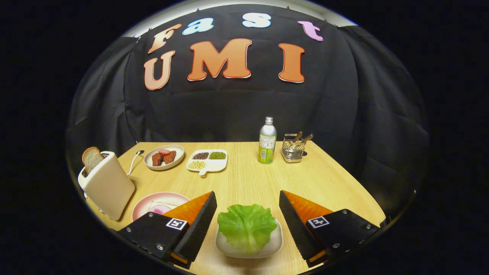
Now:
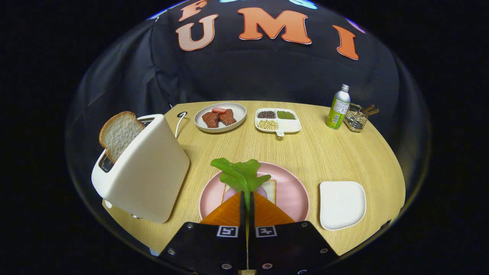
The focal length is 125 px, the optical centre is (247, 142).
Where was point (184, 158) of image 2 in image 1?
[130, 184]
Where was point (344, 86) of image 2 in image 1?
[268, 119]
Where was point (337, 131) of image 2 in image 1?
[269, 165]
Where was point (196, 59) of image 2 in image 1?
[156, 99]
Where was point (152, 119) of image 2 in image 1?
[107, 154]
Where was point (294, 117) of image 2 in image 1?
[224, 157]
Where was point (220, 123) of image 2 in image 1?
[163, 163]
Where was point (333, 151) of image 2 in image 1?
[254, 186]
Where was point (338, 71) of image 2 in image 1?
[280, 101]
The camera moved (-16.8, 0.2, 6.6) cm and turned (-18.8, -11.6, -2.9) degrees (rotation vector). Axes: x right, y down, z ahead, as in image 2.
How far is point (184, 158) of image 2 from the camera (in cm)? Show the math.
Same point in image 1: (130, 184)
Lens distortion: too large to triangulate
Estimated depth ≈ 26.2 cm
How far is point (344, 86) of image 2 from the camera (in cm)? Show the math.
Same point in image 1: (268, 119)
Lens distortion: too large to triangulate
Estimated depth ≈ 28.2 cm
